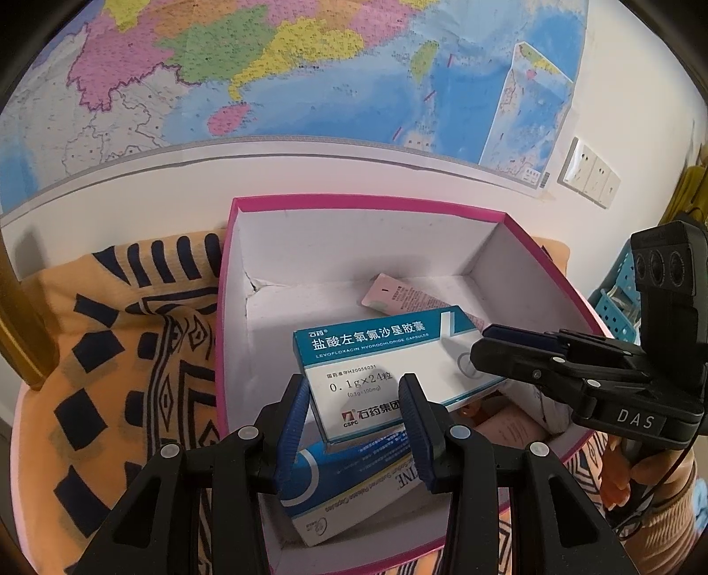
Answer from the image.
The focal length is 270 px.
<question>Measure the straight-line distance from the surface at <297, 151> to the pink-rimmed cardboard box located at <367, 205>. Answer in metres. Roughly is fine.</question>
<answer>about 0.08 metres</answer>
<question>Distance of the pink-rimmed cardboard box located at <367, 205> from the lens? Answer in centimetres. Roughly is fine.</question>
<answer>about 22 centimetres</answer>
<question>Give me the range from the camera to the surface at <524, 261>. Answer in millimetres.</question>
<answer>about 252 millimetres</answer>
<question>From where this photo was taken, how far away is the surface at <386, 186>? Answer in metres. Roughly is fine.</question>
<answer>about 0.26 metres</answer>
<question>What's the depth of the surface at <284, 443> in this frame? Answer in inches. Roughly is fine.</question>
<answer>about 3 inches</answer>
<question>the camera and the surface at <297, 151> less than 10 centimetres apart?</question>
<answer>no</answer>
